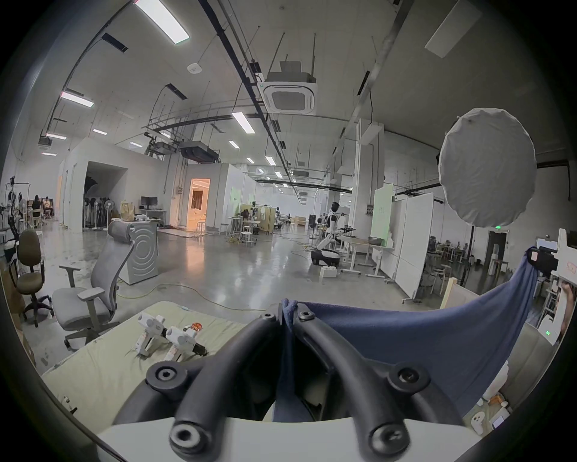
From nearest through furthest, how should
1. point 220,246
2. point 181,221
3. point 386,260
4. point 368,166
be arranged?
1. point 386,260
2. point 220,246
3. point 368,166
4. point 181,221

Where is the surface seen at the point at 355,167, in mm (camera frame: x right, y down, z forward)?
(2438, -2358, 5671)

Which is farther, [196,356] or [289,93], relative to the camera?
[289,93]

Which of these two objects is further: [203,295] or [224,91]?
[224,91]

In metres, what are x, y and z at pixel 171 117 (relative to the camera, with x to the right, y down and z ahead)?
(-4.867, -4.736, 4.893)

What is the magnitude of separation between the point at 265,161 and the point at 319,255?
5.211 m

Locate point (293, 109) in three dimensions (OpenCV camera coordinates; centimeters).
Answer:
(9.1, -240.9, 283.2)

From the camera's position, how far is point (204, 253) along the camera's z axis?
152.22 inches

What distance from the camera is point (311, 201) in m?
7.030

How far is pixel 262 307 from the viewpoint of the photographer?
6.465ft

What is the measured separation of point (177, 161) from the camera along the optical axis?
5671 millimetres

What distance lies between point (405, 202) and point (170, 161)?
26.725ft

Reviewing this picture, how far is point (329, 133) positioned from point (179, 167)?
20.934 ft

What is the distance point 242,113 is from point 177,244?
3.881 metres

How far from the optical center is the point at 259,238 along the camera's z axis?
20.965ft

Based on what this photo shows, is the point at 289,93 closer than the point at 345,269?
Yes

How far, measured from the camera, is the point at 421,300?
86.12 inches

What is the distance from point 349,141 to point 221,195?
558.5 centimetres

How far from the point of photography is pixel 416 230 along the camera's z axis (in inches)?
94.78

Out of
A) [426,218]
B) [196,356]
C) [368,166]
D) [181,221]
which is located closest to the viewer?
[196,356]

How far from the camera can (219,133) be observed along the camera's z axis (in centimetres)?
609.3

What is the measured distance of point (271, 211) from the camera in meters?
6.756

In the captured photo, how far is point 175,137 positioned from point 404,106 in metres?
8.059
